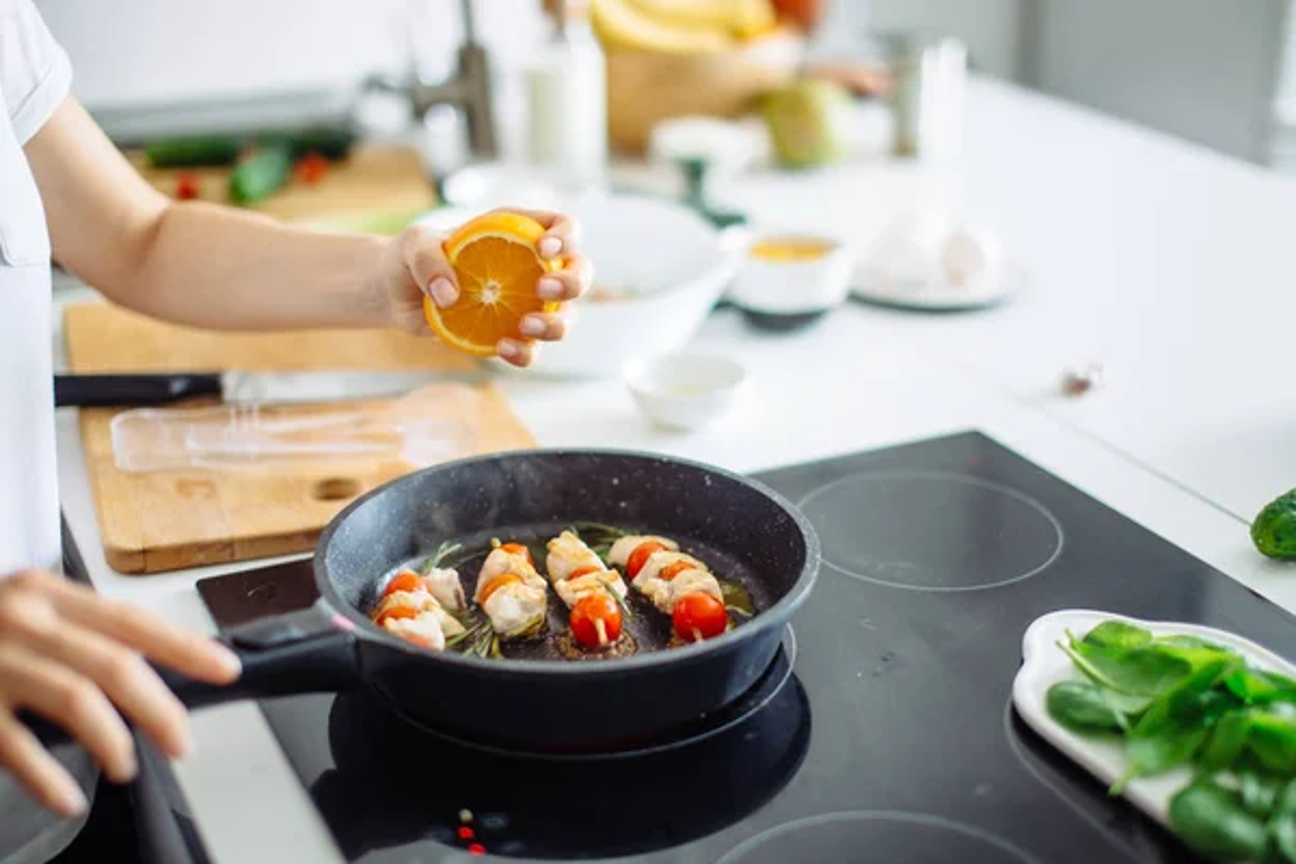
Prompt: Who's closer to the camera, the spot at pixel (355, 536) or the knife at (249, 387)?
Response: the spot at pixel (355, 536)

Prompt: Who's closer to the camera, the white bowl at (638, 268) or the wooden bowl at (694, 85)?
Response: the white bowl

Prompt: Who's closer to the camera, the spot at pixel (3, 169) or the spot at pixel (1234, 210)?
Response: the spot at pixel (3, 169)

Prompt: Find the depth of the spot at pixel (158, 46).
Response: about 230 centimetres

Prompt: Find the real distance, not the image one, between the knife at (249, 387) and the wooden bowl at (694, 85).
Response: about 76 centimetres

